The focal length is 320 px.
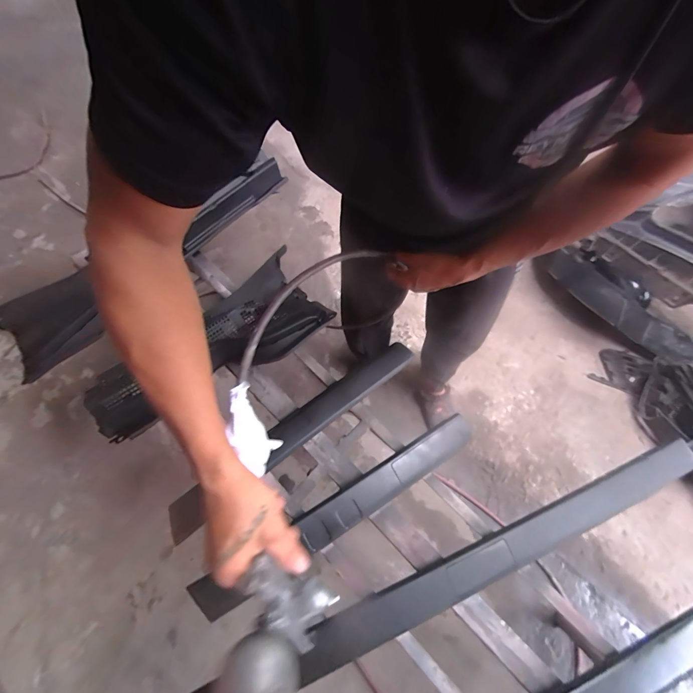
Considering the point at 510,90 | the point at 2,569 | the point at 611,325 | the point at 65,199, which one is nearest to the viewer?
the point at 510,90

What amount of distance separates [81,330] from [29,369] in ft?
0.405

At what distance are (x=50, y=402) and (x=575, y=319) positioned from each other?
201.7cm

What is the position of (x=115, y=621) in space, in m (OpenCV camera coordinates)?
(-0.650, 0.772, 0.913)

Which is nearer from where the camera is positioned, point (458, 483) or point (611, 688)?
point (611, 688)

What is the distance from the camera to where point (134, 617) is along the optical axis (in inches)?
36.00

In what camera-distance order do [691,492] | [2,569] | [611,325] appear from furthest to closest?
[611,325]
[691,492]
[2,569]

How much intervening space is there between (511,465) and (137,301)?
1235 millimetres

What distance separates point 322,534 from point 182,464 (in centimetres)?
71.9

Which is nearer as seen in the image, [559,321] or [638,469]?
[638,469]

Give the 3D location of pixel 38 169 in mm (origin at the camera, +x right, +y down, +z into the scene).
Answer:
(-1419, -816, 1494)

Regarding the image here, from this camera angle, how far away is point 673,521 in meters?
1.069

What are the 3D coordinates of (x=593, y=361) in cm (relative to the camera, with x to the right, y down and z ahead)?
(96.5, 6.0, 126.9)

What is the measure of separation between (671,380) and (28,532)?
2167 mm

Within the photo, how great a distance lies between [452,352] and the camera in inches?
34.19

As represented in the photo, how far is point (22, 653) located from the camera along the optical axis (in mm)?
870

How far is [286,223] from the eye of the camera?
5.343ft

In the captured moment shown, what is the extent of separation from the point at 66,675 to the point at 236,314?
1.082 metres

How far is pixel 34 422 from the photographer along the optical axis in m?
1.092

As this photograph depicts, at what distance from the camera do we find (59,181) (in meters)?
1.444

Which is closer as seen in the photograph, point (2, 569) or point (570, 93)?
point (570, 93)

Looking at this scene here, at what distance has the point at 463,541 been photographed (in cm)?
105.9

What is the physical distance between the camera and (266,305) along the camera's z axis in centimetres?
80.9
